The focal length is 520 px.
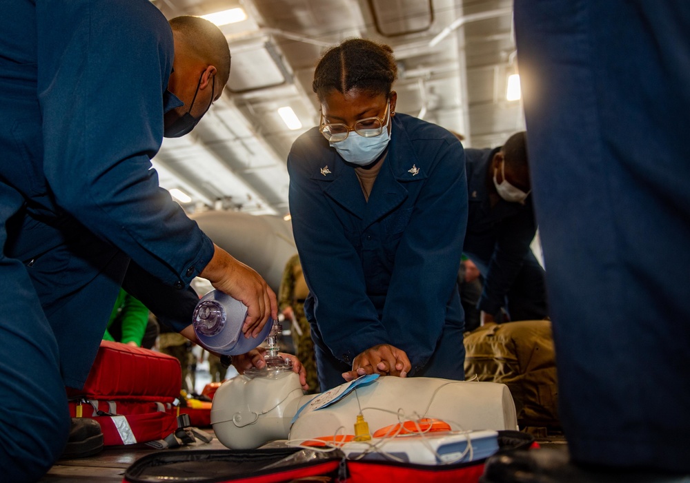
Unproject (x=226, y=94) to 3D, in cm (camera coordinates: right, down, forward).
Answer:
(-132, -164, 576)

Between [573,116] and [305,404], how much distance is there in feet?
3.28

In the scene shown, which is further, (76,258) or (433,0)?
(433,0)

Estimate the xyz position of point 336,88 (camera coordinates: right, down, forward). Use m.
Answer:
(-0.03, -0.45, 1.52)

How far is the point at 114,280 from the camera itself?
145 cm

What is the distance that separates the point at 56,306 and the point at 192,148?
20.1 ft

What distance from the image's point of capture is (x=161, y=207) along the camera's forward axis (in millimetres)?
987

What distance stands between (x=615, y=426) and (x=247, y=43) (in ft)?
16.0

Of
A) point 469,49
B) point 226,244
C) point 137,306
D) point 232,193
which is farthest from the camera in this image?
point 232,193

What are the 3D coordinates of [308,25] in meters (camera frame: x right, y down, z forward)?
(-0.33, -1.99, 4.77)

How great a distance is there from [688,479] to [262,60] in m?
5.24

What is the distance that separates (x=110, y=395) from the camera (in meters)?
1.80

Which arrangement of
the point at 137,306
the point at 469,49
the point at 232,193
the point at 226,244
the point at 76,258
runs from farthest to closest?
the point at 232,193 → the point at 469,49 → the point at 226,244 → the point at 137,306 → the point at 76,258

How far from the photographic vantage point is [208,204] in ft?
30.5

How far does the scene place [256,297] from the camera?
1.19m

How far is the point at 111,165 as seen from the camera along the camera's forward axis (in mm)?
898

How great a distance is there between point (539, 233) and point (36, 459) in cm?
101

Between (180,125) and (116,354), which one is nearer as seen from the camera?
(180,125)

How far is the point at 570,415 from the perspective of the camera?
1.72ft

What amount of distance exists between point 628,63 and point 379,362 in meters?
1.00

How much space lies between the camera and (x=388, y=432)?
2.91 ft

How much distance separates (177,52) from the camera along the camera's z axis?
1.31 meters
